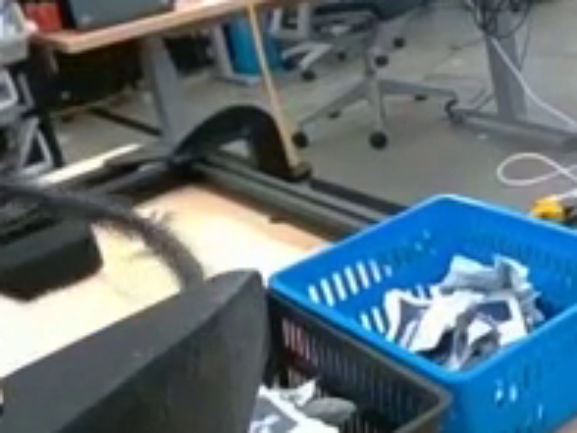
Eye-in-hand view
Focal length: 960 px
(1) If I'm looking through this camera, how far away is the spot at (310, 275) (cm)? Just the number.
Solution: 48.9
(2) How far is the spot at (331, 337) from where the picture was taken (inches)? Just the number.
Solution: 16.6
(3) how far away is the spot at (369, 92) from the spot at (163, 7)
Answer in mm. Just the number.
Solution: 1304
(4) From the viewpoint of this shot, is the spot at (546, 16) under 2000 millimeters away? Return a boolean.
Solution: false
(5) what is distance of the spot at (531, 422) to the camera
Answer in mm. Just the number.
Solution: 382
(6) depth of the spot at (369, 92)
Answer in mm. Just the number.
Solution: 3510
